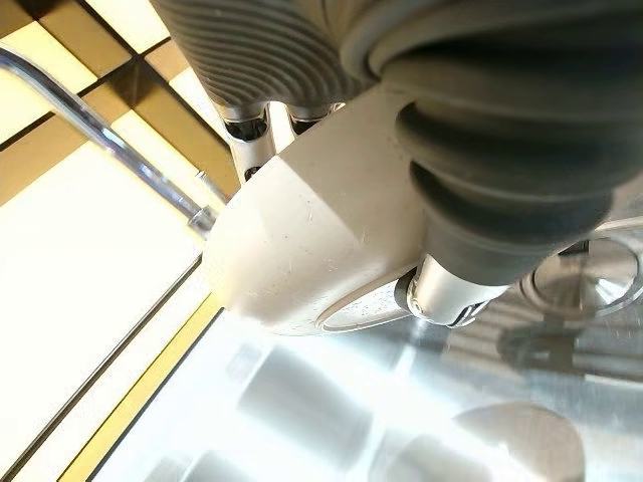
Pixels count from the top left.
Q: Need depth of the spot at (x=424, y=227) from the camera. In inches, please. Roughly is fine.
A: 3
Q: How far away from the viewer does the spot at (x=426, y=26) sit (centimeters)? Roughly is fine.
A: 5
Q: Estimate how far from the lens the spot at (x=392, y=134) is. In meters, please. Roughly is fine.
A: 0.08
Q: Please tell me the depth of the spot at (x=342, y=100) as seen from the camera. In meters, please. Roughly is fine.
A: 0.10
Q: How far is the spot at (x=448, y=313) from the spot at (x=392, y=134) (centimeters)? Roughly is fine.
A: 6
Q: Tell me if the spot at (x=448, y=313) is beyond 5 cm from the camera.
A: yes
